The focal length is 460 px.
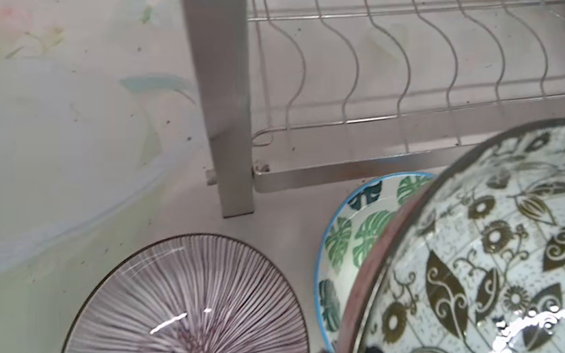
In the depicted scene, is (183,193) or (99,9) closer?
(183,193)

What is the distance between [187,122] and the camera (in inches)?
13.40

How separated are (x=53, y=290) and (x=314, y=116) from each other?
0.630ft

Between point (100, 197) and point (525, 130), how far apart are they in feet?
0.918

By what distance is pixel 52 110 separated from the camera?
340 millimetres

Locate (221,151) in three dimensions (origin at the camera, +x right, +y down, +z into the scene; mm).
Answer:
(-28, -13, 229)

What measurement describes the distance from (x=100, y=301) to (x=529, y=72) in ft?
1.152

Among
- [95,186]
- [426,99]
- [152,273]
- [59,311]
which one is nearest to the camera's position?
[152,273]

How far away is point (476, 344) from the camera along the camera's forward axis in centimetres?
14.4

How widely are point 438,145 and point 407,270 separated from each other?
0.745ft

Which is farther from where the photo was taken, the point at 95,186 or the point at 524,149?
the point at 95,186

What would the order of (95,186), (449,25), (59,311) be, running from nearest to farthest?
(59,311)
(95,186)
(449,25)

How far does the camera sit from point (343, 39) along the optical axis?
36.8 cm

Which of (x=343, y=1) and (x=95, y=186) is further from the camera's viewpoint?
(x=343, y=1)

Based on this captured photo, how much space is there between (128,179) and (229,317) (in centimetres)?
11.2

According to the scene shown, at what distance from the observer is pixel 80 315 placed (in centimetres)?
24.1

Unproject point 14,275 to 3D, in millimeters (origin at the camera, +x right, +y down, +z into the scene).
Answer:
(-153, 52, 304)

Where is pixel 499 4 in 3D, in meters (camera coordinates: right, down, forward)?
(0.201, -0.149, 0.388)

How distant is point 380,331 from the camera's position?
12.9cm

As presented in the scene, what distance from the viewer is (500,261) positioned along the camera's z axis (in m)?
0.140

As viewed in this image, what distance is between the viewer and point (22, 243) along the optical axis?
1.018 feet

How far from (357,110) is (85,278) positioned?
20.6 centimetres

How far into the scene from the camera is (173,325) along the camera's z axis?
281 mm
